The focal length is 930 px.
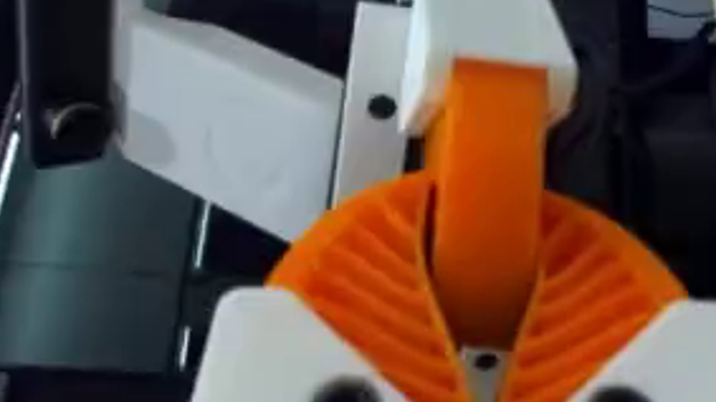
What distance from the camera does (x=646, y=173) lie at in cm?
39.2

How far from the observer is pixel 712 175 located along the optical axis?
39.2 cm

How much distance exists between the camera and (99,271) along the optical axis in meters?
3.336

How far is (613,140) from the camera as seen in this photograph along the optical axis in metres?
0.381

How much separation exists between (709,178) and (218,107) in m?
0.217

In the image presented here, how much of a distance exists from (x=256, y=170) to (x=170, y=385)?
6.050 ft

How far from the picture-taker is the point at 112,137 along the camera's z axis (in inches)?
13.17

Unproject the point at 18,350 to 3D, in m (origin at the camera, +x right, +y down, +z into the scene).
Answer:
(-1.098, 0.484, 3.198)

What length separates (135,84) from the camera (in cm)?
32.1

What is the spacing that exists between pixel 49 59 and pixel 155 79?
3.5 centimetres

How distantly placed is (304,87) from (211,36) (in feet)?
0.130

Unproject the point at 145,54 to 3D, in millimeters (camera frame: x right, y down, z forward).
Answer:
(-70, -49, 314)

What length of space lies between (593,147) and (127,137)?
6.58 inches

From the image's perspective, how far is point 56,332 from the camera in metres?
3.238

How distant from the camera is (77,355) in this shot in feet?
10.560

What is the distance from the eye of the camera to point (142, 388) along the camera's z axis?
206.7 centimetres

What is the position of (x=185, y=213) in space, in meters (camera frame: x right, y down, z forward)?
(-0.614, 0.042, 3.440)
